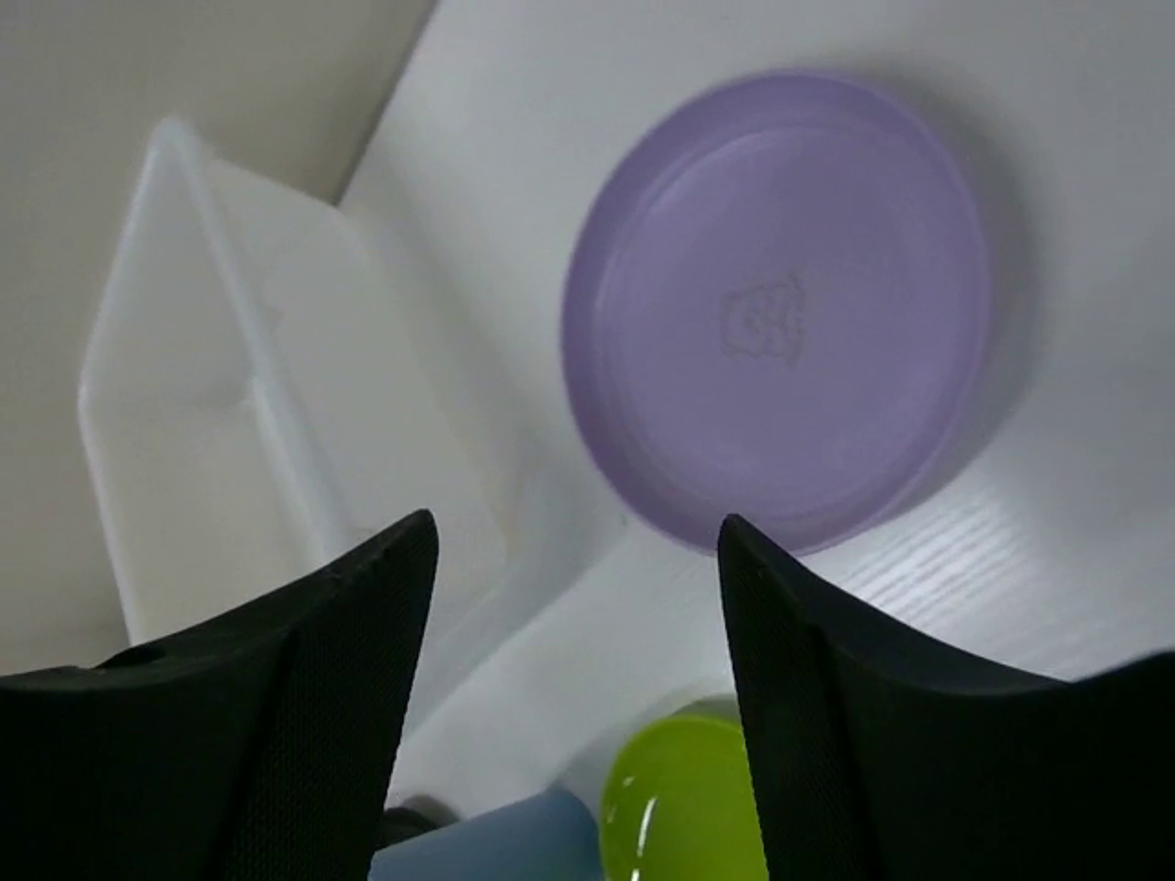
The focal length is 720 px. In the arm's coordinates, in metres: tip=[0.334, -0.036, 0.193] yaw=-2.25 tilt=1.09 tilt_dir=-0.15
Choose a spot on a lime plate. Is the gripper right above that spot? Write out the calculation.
Lime plate: pixel (689, 799)
Spot straight below the gripper: (898, 488)
Gap right in the picture ≈ -0.097 m
Gap up in the picture ≈ -0.153 m
Picture right, in the arm's axes = (cos(yaw), sin(yaw)) = (cos(-2.25), sin(-2.25)) = (-0.628, -0.778)
Picture up, in the arm's axes = (-sin(yaw), cos(yaw)) = (0.778, -0.628)
Move = gap right × picture right + gap up × picture up = -0.097 × (-0.628, -0.778) + (-0.153) × (0.778, -0.628) = (-0.058, 0.172) m
Target = tip + move = (0.334, -0.036) + (-0.058, 0.172) = (0.276, 0.136) m
Length of the move = √((-0.058)² + 0.172²) = 0.182 m
Lined up (within 0.02 m)? 0.182 ≥ 0.02, so no
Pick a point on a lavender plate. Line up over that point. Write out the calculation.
Lavender plate: pixel (781, 312)
Spot straight below the gripper: (898, 488)
Gap right in the picture ≈ -0.053 m
Gap up in the picture ≈ 0.073 m
Picture right, in the arm's axes = (cos(yaw), sin(yaw)) = (cos(-2.25), sin(-2.25)) = (-0.628, -0.778)
Picture up, in the arm's axes = (-sin(yaw), cos(yaw)) = (0.778, -0.628)
Move = gap right × picture right + gap up × picture up = -0.053 × (-0.628, -0.778) + 0.073 × (0.778, -0.628) = (0.090, -0.005) m
Target = tip + move = (0.334, -0.036) + (0.090, -0.005) = (0.424, -0.041) m
Length of the move = √(0.090² + (-0.005)²) = 0.090 m
Lined up to begin with (within 0.02 m)? 0.090 ≥ 0.02, so no
